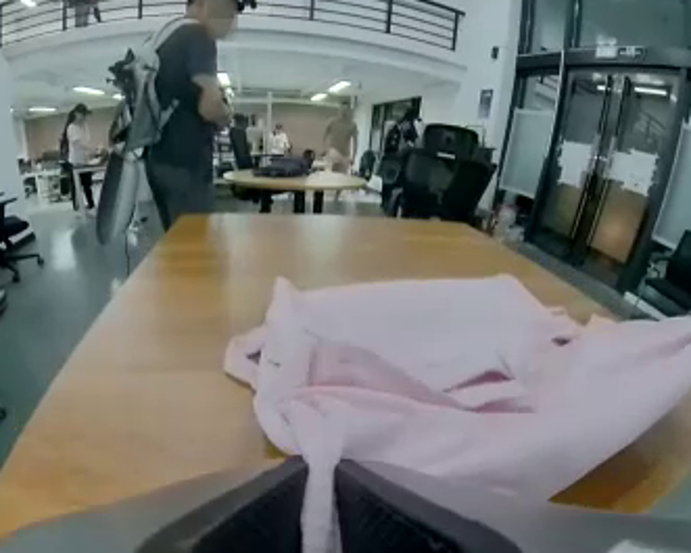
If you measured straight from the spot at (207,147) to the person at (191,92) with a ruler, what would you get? 9.6 inches
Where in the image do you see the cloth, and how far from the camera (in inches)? (466,372), 12.9 inches
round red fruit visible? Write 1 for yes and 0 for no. 0
